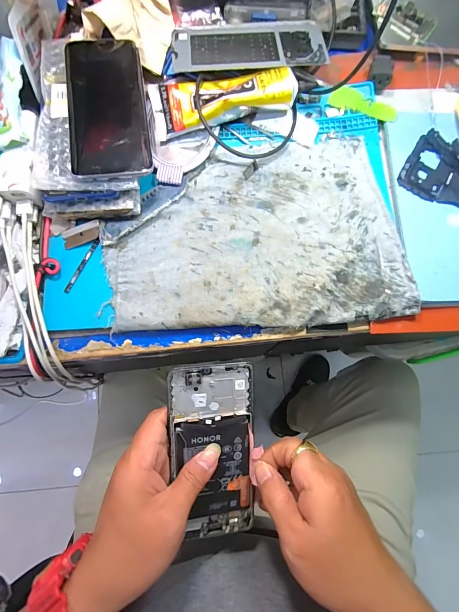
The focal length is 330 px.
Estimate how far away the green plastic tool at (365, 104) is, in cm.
34.6
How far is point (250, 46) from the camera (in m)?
0.34
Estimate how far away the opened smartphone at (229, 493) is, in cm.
28.5
